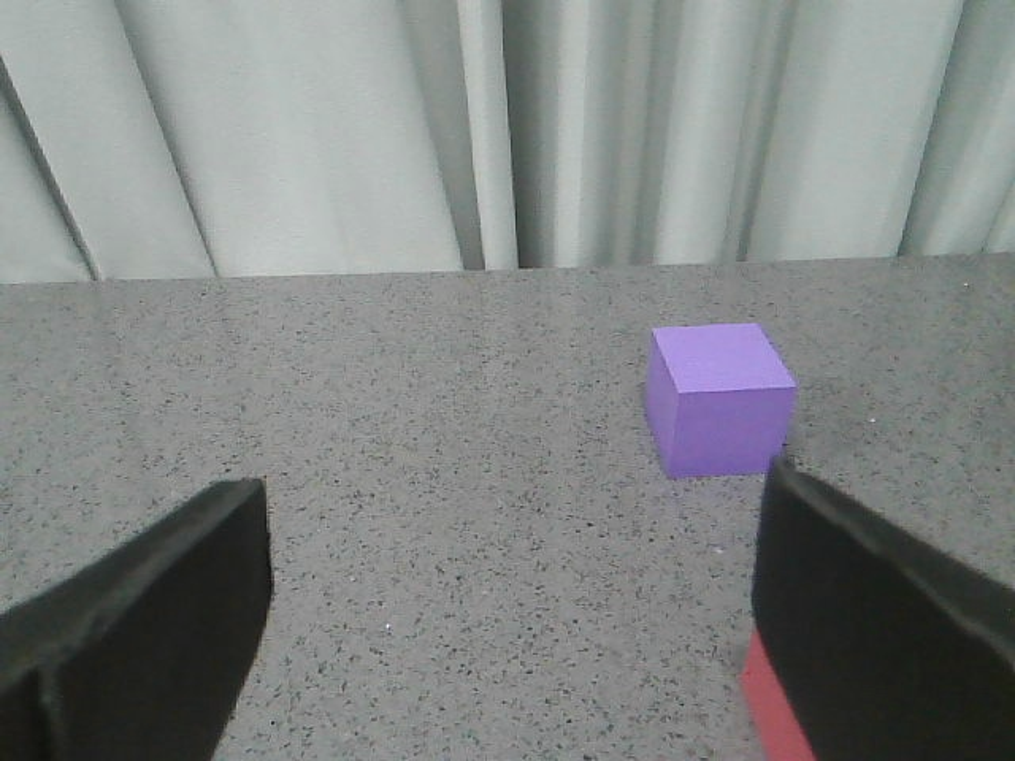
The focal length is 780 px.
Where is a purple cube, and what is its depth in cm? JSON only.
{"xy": [720, 389], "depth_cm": 39.2}
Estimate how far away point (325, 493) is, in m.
0.422
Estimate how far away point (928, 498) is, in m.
0.409
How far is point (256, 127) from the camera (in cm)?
56.5
